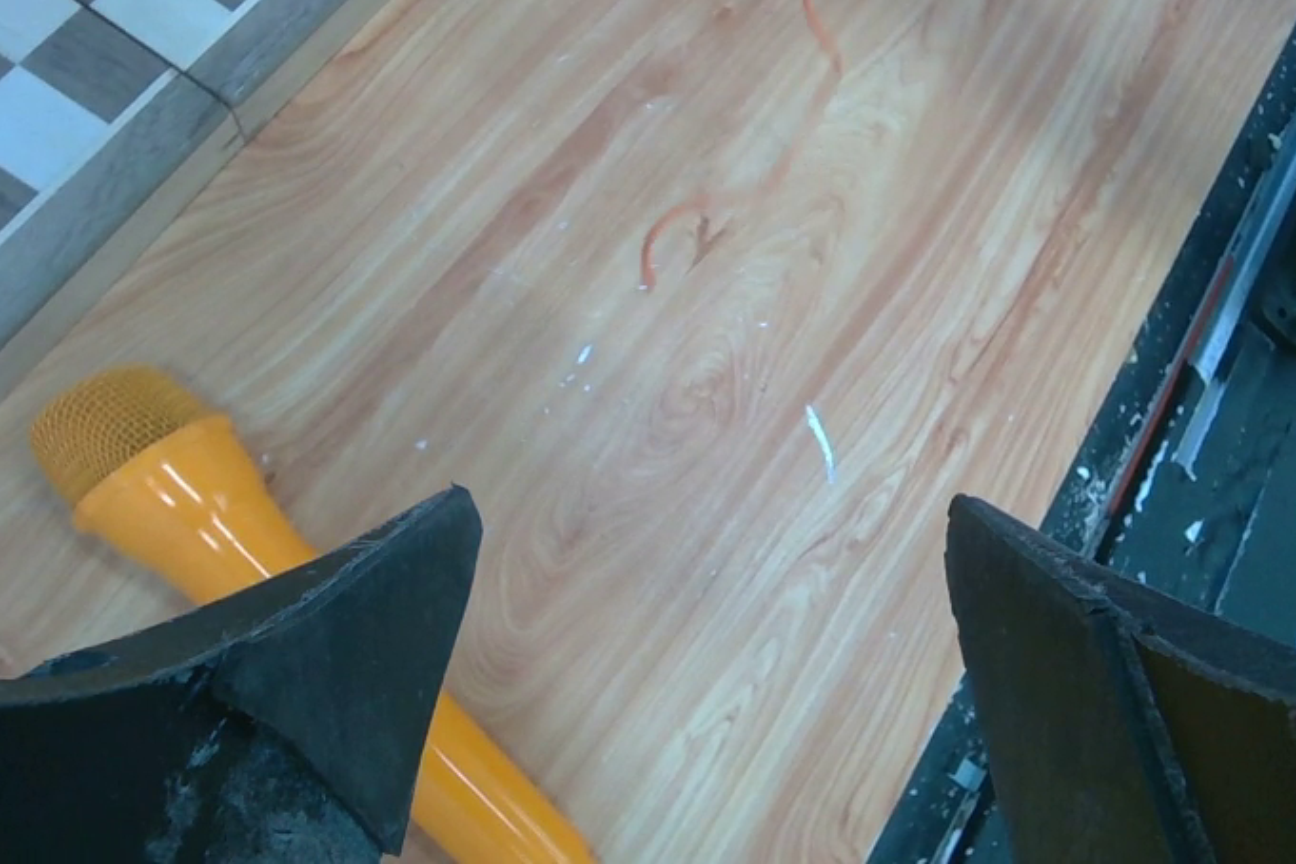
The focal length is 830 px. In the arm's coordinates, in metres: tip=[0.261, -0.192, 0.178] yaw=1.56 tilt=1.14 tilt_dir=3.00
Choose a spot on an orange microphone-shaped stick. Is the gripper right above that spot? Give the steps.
Orange microphone-shaped stick: at (147, 465)
Spot straight below the gripper: (580, 560)
Error right in the picture ≈ -0.129 m
Error up in the picture ≈ 0.020 m
Picture right, in the arm's axes = (cos(yaw), sin(yaw)) = (cos(1.56), sin(1.56)) = (0.011, 1.000)
Picture up, in the arm's axes = (-sin(yaw), cos(yaw)) = (-1.000, 0.011)
Move = error right · picture right + error up · picture up = -0.129 · (0.011, 1.000) + 0.020 · (-1.000, 0.011) = (-0.021, -0.129) m
Goal = tip + move = (0.261, -0.192) + (-0.021, -0.129) = (0.240, -0.321) m
Length of the move = √((-0.021)² + (-0.129)²) = 0.131 m
Lined up (within 0.02 m)? 0.131 ≥ 0.02, so no
